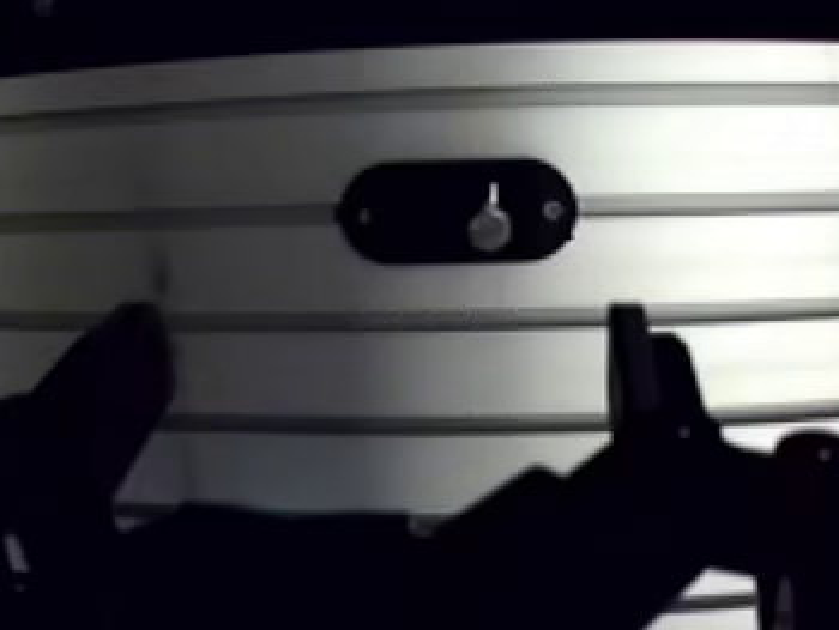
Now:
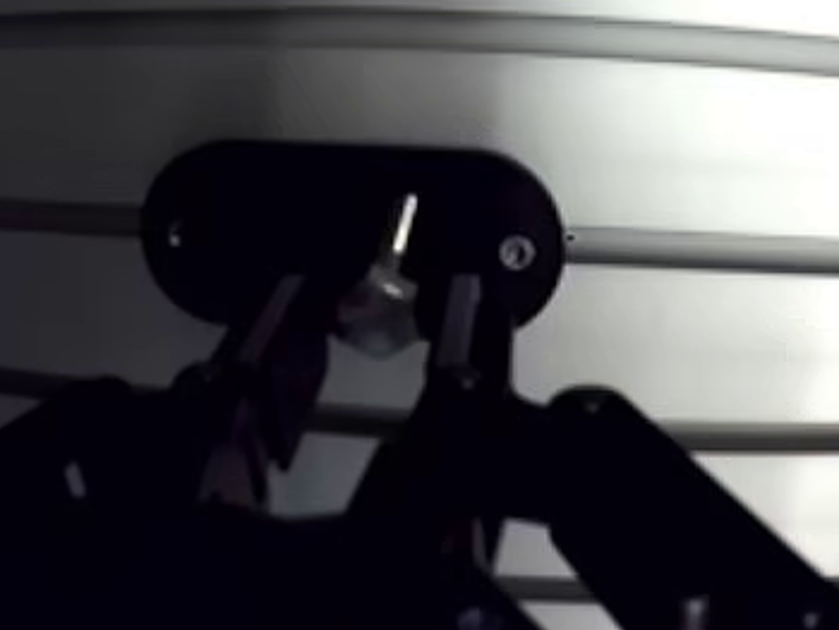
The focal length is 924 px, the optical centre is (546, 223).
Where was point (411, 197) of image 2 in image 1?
[493, 183]
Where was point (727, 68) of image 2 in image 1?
[656, 105]
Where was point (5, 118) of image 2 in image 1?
[247, 159]
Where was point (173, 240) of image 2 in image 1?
[363, 220]
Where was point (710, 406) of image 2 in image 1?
[672, 295]
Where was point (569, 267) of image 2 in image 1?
[581, 218]
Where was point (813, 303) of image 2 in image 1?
[718, 230]
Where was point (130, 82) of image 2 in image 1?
[329, 134]
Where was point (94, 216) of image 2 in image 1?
[304, 214]
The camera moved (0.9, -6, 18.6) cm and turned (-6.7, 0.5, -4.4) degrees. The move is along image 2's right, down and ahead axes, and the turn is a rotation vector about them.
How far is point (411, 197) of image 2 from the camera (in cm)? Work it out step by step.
Same point in image 1: (493, 183)
Lens distortion: small
Without the rotation = (493, 183) rotated by (6.7, -0.5, 4.4) degrees = (492, 69)
Shift in y = 69 − 197 = -128 px
Pixels from centre = 69 − 223 = -154 px
Depth = (focal length × move down − pixels from centre × move ahead) / shift = (924 × (-6) − (-154) × 18.6) / (-128) = (-5544 − (-2864.4)) / (-128) = -2679.6 / (-128) = 20.9 cm
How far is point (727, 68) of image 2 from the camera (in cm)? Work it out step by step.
Same point in image 1: (656, 105)
Lens distortion: small
Without the rotation = (656, 105) rotated by (6.7, -0.5, 4.4) degrees = (663, 2)
Shift in y = 2 − 68 = -66 px
Pixels from centre = 2 − 223 = -221 px
Depth = (focal length × move down − pixels from centre × move ahead) / shift = (924 × (-6) − (-221) × 18.6) / (-66) = (-5544 − (-4110.6)) / (-66) = -1433.4 / (-66) = 21.7 cm
